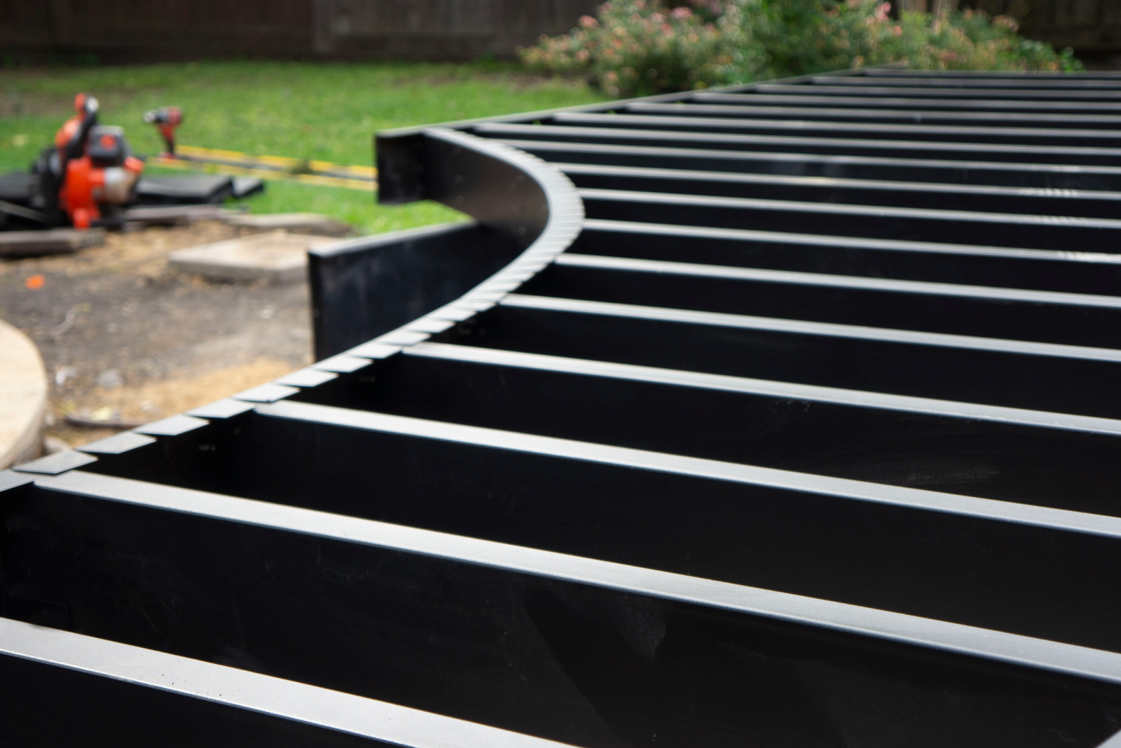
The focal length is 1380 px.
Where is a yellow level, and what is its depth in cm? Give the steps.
Pixel: (272, 166)
Endpoints: (152, 159), (376, 180)
Size in the image = sqrt((376 - 152)^2 + (180 - 159)^2) = 225 px
Real size: about 70.0 cm
Depth = focal length * real size / size in the image = 1380 * 70.0 / 225 = 429.3 cm
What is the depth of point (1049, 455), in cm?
126.4
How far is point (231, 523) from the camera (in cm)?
120.0
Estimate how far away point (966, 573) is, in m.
1.205
